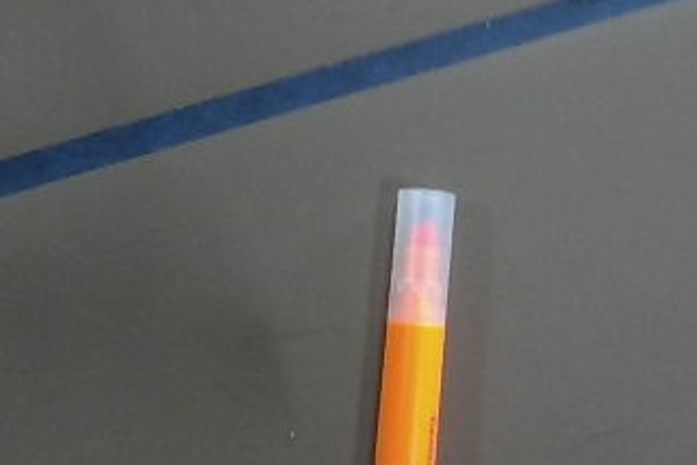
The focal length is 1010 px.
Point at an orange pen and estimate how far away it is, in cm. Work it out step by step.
Position in the image: (411, 446)
Opposite edges: (378, 401), (439, 406)
Size in the image = sqrt((439 - 378)^2 + (406 - 401)^2) = 61 px
Physical size ≈ 1.6 cm
Distance = focal length * physical size / size in the image = 1010 * 1.6 / 61 = 26.5 cm
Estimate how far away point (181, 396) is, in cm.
26.7
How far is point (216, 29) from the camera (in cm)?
28.6
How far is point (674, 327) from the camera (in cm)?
27.8
